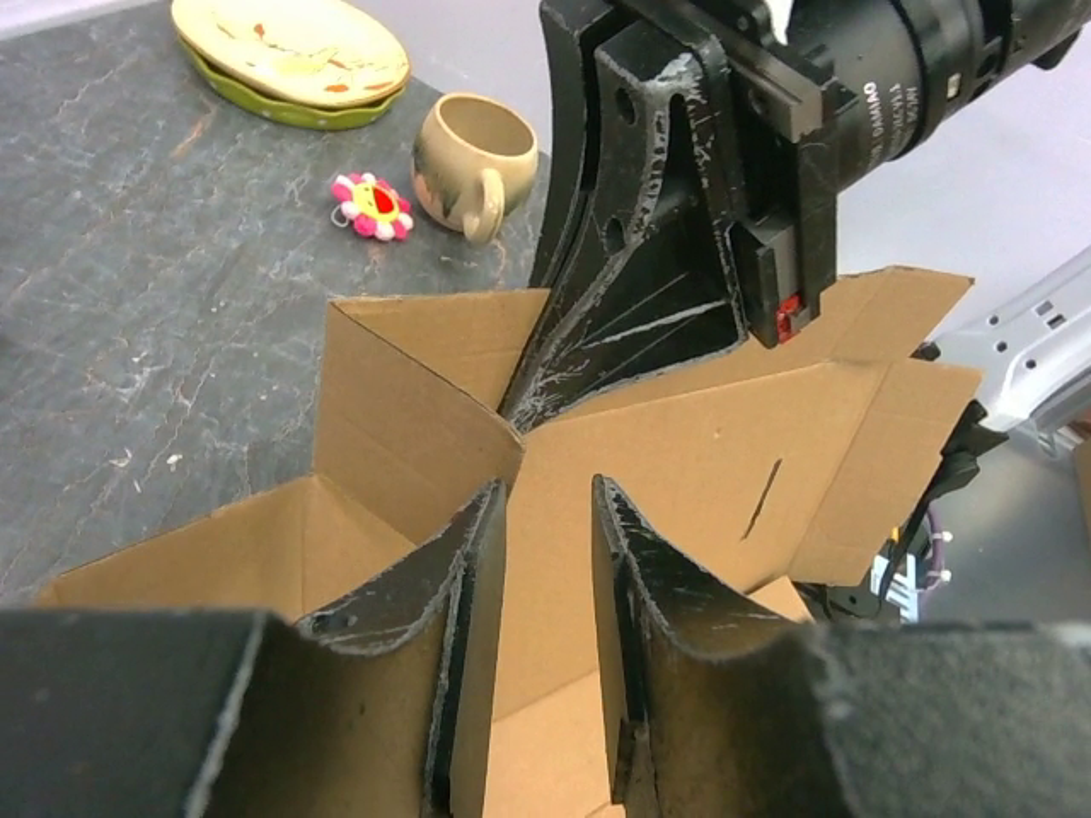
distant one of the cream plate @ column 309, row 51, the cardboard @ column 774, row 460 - the cream plate
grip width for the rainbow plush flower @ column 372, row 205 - 68 mm
